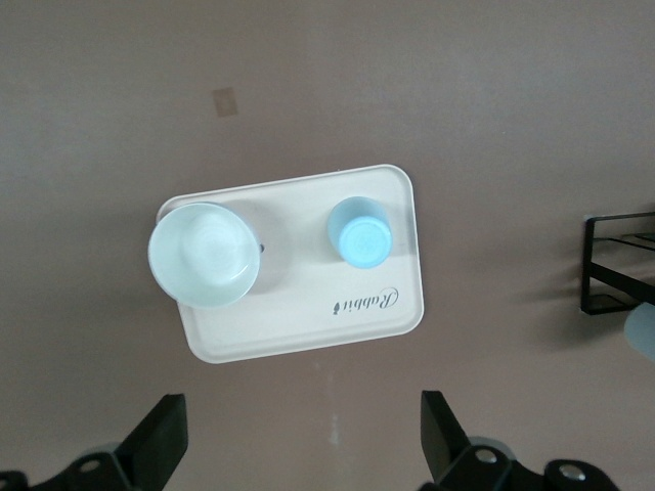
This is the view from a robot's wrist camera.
Figure out the depth difference between point (460, 252) and the closer point (195, 67)
Answer in a sentence.
=> Taking point (195, 67) as the reference, point (460, 252) is farther away by 70 millimetres.
Which is the more faraway one, point (181, 442) or point (246, 181)? Answer in a sentence.
=> Of point (181, 442) and point (246, 181), the one sitting further away is point (246, 181).
From where this photo was taken, how far away is point (605, 304)? Answer in a sentence.
=> By my estimate, point (605, 304) is 531 millimetres from the camera.
Report the point-to-point distance between point (246, 181) and point (195, 67). Answer in a sentence.
=> Point (246, 181) and point (195, 67) are 136 millimetres apart.
What distance separates point (485, 220) from point (608, 175)? Answer in a sentence.
=> Point (485, 220) and point (608, 175) are 163 millimetres apart.
At what distance from the camera does point (485, 220) appear? Answer in a sentence.
=> Point (485, 220) appears at a camera distance of 500 millimetres.
Estimate the true distance between point (605, 304) and point (460, 252). Answer in a sentence.
=> Going straight from point (605, 304) to point (460, 252) covers 218 millimetres.
